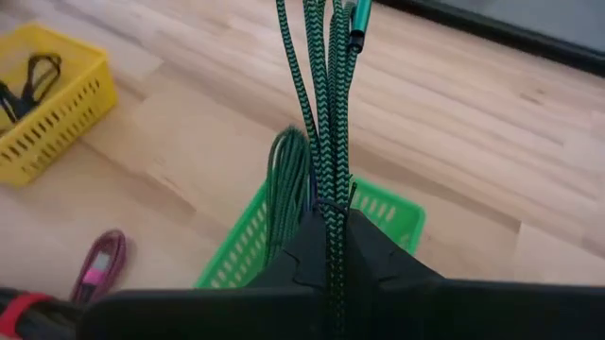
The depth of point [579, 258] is 0.260 m.
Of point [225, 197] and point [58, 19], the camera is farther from point [58, 19].
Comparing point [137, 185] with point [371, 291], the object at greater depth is point [137, 185].
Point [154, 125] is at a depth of 0.324 m.
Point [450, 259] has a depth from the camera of 0.258 m.
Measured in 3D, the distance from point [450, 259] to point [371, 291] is 0.228 m.
